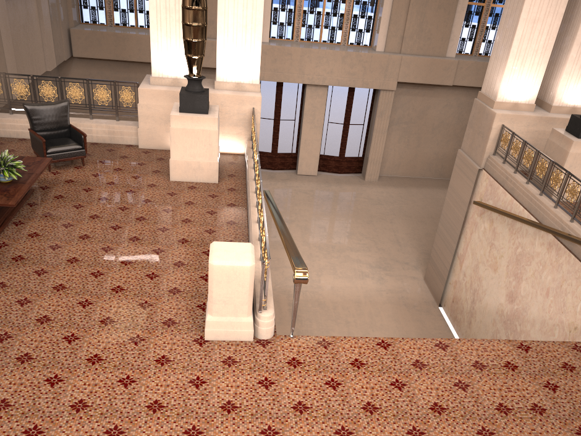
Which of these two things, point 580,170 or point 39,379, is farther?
point 580,170

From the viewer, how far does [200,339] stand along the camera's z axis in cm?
485

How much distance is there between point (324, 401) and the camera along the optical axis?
4.27 m

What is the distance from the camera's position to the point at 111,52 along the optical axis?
1496 centimetres

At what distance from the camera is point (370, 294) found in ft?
37.1

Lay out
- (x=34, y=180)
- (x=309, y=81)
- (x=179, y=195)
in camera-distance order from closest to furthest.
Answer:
(x=34, y=180)
(x=179, y=195)
(x=309, y=81)

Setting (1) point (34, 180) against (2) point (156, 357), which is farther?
(1) point (34, 180)

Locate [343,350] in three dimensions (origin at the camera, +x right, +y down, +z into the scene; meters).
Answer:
(0.49, 1.21, 4.89)

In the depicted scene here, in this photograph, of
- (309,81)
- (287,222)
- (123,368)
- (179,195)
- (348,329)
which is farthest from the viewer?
(309,81)

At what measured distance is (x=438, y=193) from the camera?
16.8 m

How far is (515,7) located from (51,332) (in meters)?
8.56

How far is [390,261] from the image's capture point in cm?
1268

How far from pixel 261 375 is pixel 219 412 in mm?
542

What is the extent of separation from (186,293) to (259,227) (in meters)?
1.22

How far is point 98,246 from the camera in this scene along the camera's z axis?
6179mm

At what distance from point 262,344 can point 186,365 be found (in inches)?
28.8

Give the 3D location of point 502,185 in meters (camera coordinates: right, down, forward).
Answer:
(3.49, -0.52, 9.16)

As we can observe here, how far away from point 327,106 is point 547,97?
24.7ft

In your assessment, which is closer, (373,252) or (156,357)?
(156,357)

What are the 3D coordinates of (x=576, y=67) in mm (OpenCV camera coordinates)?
(4784, -2486, 9562)

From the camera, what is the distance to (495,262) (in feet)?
29.8

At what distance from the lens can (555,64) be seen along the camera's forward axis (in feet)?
32.3

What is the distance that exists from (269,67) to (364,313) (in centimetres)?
788
